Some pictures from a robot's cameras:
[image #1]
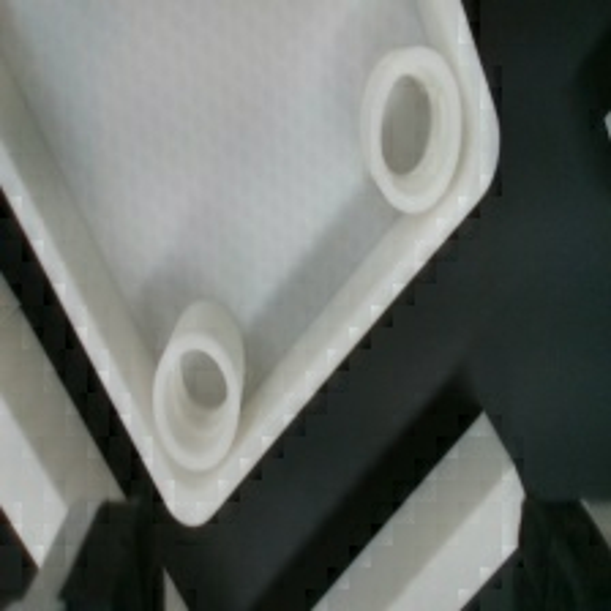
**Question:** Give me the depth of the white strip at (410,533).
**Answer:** 7.8 inches

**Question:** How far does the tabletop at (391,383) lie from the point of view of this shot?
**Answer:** 7.9 inches

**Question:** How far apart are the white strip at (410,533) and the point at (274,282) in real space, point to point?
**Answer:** 3.5 inches

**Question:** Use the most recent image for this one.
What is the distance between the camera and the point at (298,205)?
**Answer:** 7.3 inches

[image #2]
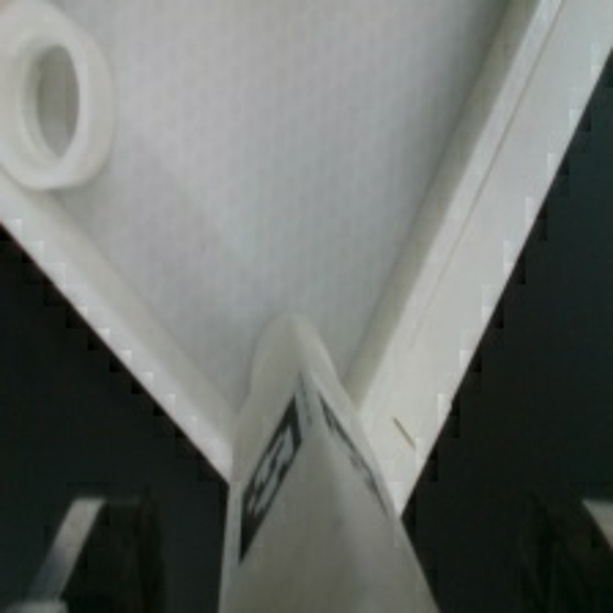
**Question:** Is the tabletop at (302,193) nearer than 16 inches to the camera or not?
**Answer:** yes

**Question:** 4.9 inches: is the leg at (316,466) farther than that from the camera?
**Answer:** no

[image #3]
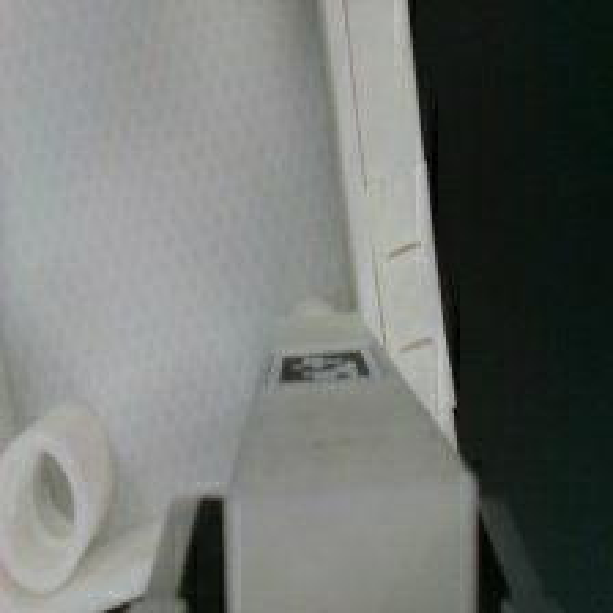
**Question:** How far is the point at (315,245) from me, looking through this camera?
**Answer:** 6.8 inches

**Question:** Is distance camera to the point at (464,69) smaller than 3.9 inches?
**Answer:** no

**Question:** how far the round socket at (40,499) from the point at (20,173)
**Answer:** 2.9 inches

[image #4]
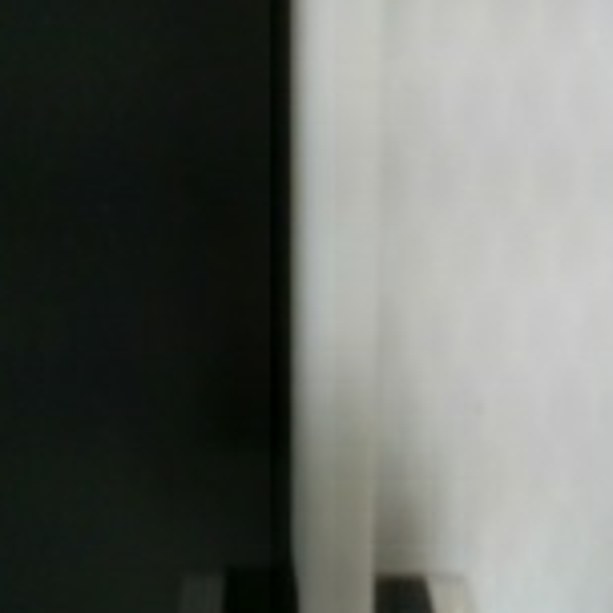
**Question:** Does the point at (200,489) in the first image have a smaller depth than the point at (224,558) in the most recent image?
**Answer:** no

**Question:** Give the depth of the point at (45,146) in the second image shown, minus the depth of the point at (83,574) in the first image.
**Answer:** 3.6 inches

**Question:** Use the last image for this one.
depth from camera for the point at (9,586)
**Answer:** 3.6 inches

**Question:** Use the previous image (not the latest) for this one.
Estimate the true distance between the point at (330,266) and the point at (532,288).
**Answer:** 3.2 inches

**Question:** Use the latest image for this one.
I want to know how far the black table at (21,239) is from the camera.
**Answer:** 3.3 inches

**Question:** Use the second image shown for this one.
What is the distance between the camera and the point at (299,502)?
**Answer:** 3.2 inches

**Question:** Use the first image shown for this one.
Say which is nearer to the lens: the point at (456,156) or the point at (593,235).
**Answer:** the point at (456,156)

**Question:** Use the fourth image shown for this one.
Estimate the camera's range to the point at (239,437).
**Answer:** 3.5 inches

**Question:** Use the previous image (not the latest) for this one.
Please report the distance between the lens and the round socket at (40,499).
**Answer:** 6.7 inches

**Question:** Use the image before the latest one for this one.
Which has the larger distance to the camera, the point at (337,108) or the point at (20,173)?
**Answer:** the point at (20,173)

